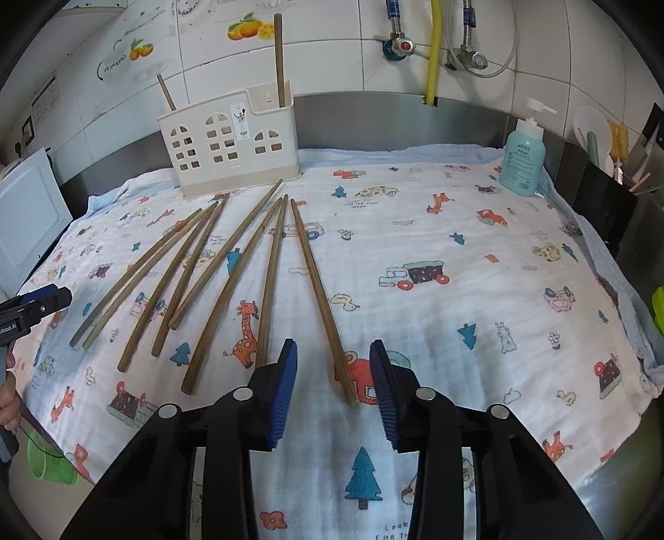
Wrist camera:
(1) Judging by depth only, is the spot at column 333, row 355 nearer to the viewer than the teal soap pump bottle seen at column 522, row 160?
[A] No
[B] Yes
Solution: B
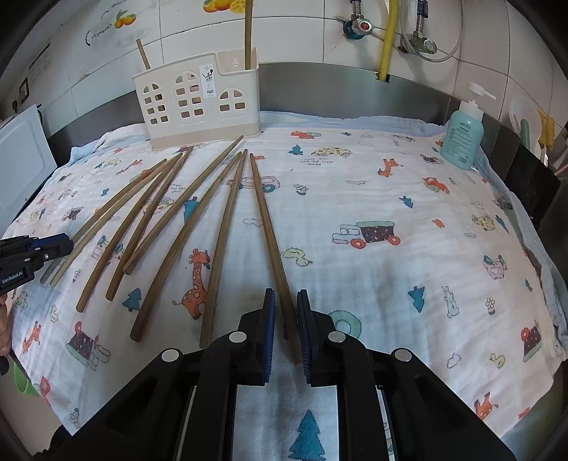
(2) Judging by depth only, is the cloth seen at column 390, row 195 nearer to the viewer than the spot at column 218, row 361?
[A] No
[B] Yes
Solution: A
